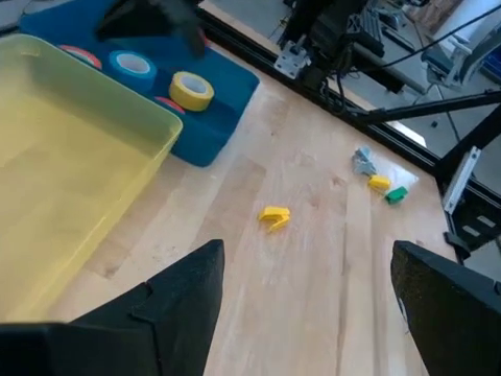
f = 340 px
Query: How far left/right must the TCP travel to sit in line with the yellow bin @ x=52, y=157? (Unit: centimeters)
Result: left 23.7 centimeters
Query: What two moves in the plane perpendicular to the gripper's axis would put the TCP in line with the yellow roll @ x=191, y=89? (Unit: centimeters)
Result: left 13.1 centimeters / up 2.8 centimeters
Query: distance left right from fingers to the blue roll @ x=133, y=66? (Unit: centimeters)
Result: left 20.5 centimeters
Query: If we only count the gripper's forward direction, how far is the yellow bin from the fingertips? (Unit: centimeters)
Result: 23.6 centimeters
Query: how far till the fingertips are even with the blue roll @ x=133, y=66
(Unit: centimeters)
Result: 39.3 centimeters
